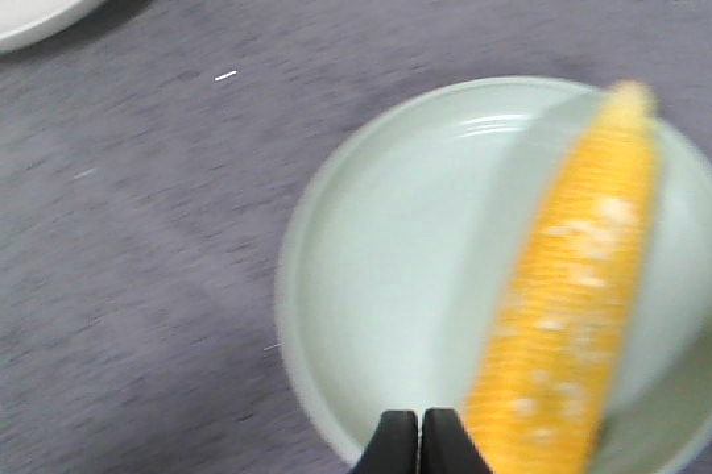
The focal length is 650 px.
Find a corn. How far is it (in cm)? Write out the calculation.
Pixel: (534, 404)
Edge pixels: (516, 269), (630, 310)
Size in pixels = √((630 − 516)² + (310 − 269)²) = 121 px
Real size ≈ 4.4 cm
Depth = focal length × real size / size in pixels = 650 × 4.4 / 121 = 23.6 cm
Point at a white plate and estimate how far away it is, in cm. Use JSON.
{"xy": [412, 223], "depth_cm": 29.8}
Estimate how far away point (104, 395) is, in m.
0.28
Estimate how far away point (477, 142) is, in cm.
31.0
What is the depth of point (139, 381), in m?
0.28
